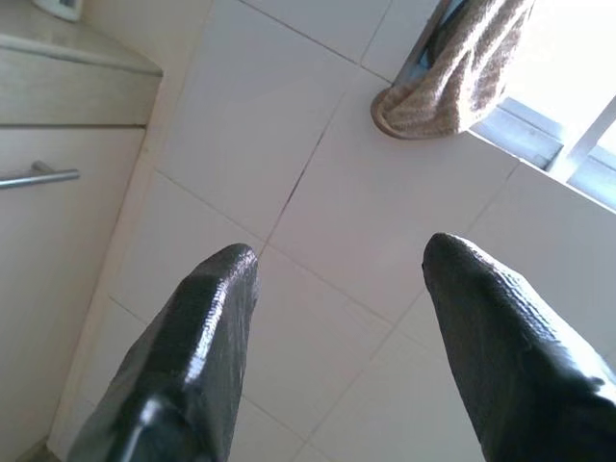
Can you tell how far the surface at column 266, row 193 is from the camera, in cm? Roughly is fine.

About 49 cm

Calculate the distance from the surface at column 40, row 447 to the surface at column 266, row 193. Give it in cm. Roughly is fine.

About 80 cm

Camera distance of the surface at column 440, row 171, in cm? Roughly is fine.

About 42 cm

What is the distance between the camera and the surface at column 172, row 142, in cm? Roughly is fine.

About 53 cm

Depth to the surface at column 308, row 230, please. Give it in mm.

About 485 mm

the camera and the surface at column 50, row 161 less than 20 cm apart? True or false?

False

